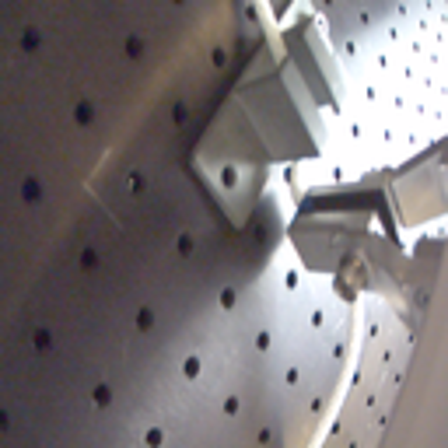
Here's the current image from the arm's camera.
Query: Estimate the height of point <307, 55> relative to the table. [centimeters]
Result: About 2.5 centimeters
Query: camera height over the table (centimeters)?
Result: About 11.5 centimeters
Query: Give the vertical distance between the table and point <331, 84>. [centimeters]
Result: About 2.8 centimeters
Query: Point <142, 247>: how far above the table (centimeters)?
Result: About 0.0 centimeters
